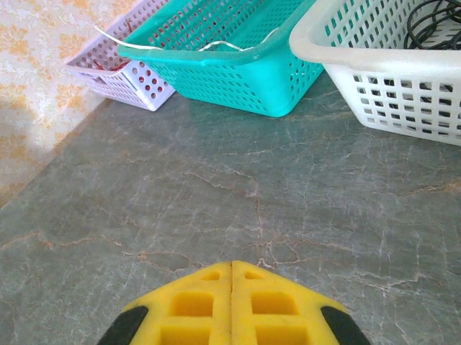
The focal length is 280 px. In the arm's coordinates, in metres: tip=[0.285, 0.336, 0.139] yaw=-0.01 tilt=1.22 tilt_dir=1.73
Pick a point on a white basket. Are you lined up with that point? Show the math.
White basket: pixel (400, 91)
Going straight down, the gripper lands at: (313, 343)
Error right in the image ≈ 0.095 m
Error up in the image ≈ 0.123 m
Image right, in the arm's axes = (cos(yaw), sin(yaw)) = (cos(-0.01), sin(-0.01)) = (1.000, -0.010)
Image up, in the arm's axes = (-sin(yaw), cos(yaw)) = (0.010, 1.000)
Move = error right × image right + error up × image up = 0.095 × (1.000, -0.010) + 0.123 × (0.010, 1.000) = (0.096, 0.122) m
Goal = tip + move = (0.285, 0.336) + (0.096, 0.122) = (0.381, 0.458) m
Length of the move = √(0.096² + 0.122²) = 0.155 m
Lined up (within 0.02 m)? 0.155 ≥ 0.02, so no
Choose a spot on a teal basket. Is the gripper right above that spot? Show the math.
Teal basket: pixel (261, 79)
Going straight down, the gripper lands at: (313, 343)
Error right in the image ≈ 0.006 m (measured in the arm's xy plane; from this camera angle, the point appears left of the landing spot)
Error up in the image ≈ 0.190 m
Image right, in the arm's axes = (cos(yaw), sin(yaw)) = (cos(-0.01), sin(-0.01)) = (1.000, -0.010)
Image up, in the arm's axes = (-sin(yaw), cos(yaw)) = (0.010, 1.000)
Move = error right × image right + error up × image up = 0.006 × (1.000, -0.010) + 0.190 × (0.010, 1.000) = (0.008, 0.190) m
Goal = tip + move = (0.285, 0.336) + (0.008, 0.190) = (0.293, 0.526) m
Length of the move = √(0.008² + 0.190²) = 0.190 m
Lined up (within 0.02 m)? 0.190 ≥ 0.02, so no
